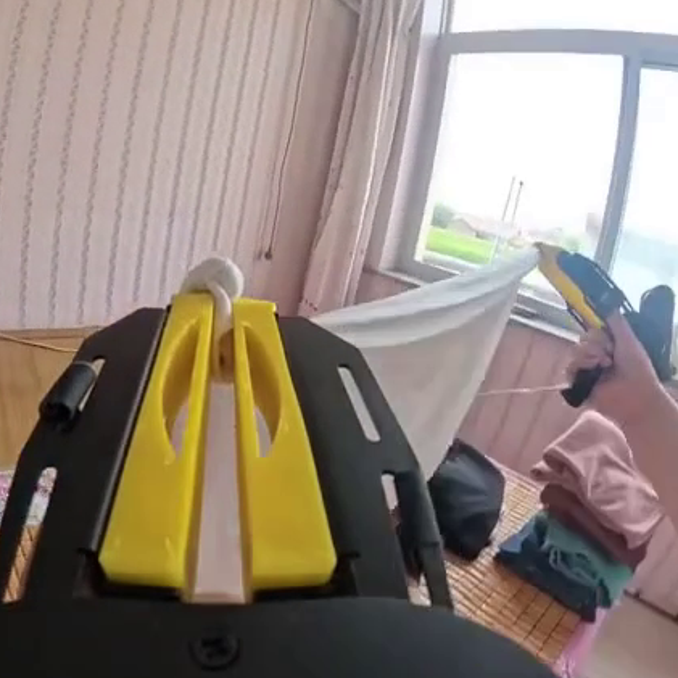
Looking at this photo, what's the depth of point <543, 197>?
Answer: Depth: 2160 mm.
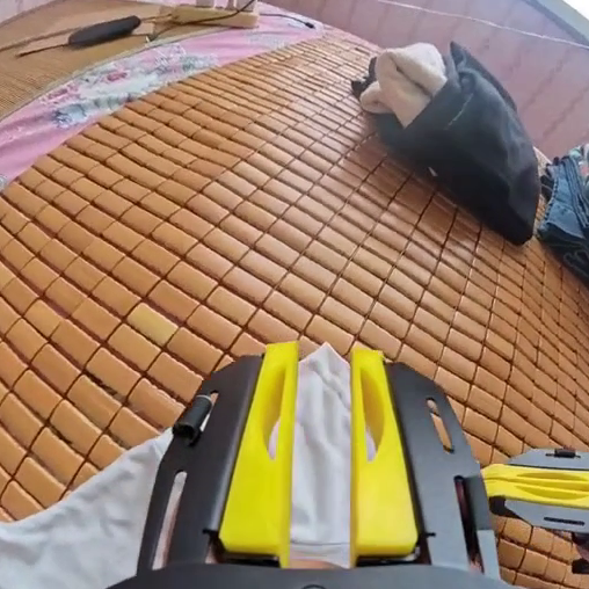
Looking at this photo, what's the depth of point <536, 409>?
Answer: Depth: 247 mm.
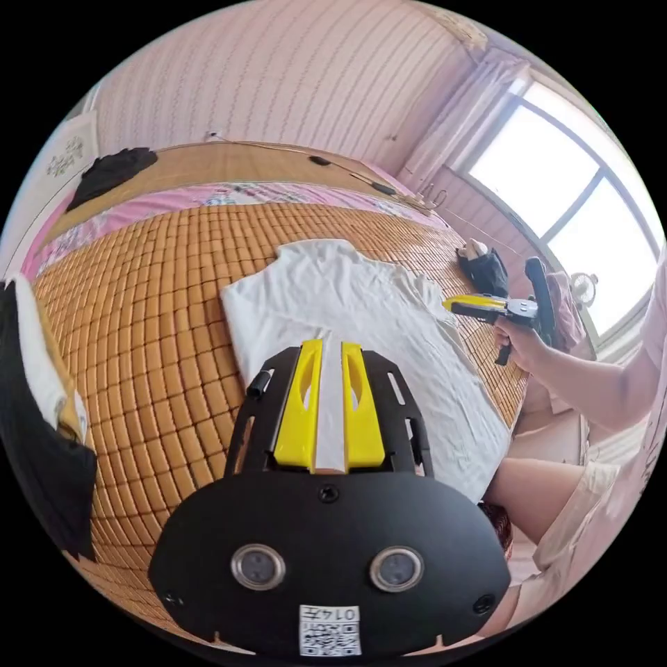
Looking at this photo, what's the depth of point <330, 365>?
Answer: Depth: 274 mm.
